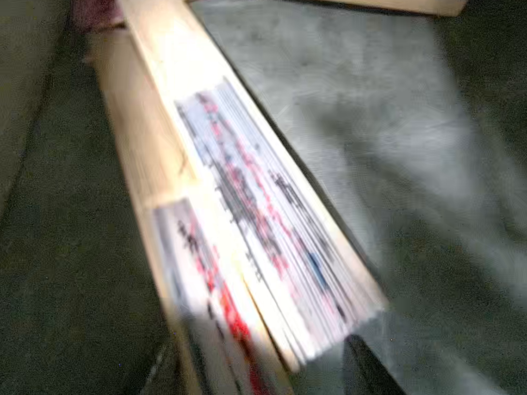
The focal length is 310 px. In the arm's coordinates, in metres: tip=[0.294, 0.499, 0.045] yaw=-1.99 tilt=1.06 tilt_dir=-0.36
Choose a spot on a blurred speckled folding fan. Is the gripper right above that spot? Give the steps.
Blurred speckled folding fan: at (216, 315)
Spot straight below the gripper: (252, 346)
Offset right in the picture ~ -0.011 m
Offset up in the picture ~ 0.007 m
Picture right, in the arm's axes = (cos(yaw), sin(yaw)) = (cos(-1.99), sin(-1.99)) = (-0.407, -0.913)
Picture up, in the arm's axes = (-sin(yaw), cos(yaw)) = (0.913, -0.407)
Move = offset right * picture right + offset up * picture up = -0.011 * (-0.407, -0.913) + 0.007 * (0.913, -0.407) = (0.011, 0.007) m
Target = tip + move = (0.294, 0.499) + (0.011, 0.007) = (0.305, 0.506) m
Length of the move = sqrt(0.011**2 + 0.007**2) = 0.013 m
Lined up (within 0.02 m)? 0.013 < 0.02, so yes
